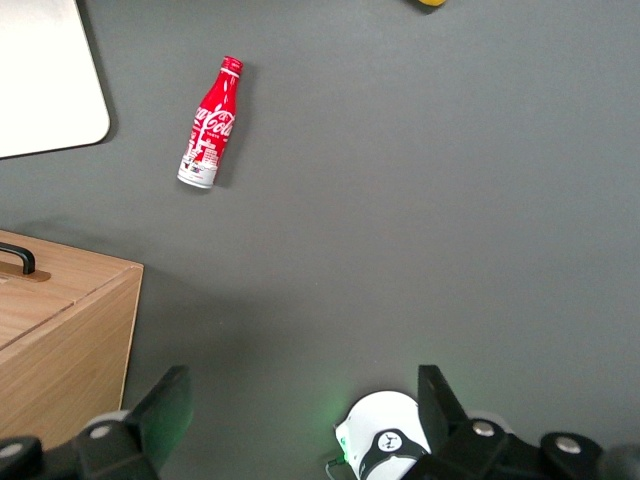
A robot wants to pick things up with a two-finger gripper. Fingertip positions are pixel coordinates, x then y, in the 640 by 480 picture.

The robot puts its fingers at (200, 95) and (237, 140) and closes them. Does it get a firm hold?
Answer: Yes

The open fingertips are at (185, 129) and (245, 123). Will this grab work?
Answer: Yes

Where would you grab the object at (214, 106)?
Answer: [[193, 114], [238, 133]]

